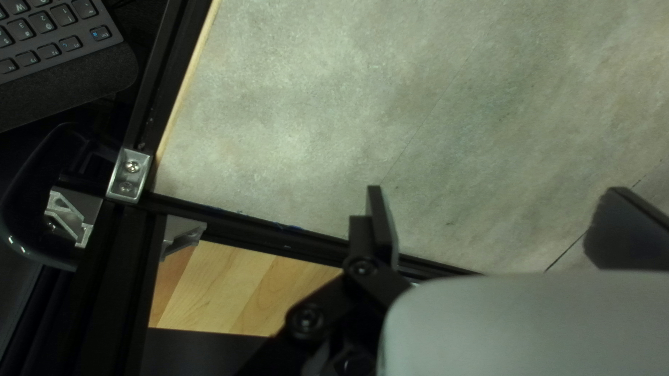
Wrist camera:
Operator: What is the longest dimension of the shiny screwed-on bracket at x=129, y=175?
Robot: Best guess, 1.3 inches.
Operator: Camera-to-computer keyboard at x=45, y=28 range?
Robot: Looks like 12.8 inches.
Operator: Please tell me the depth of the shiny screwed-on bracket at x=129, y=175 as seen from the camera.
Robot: 9.8 inches from the camera.
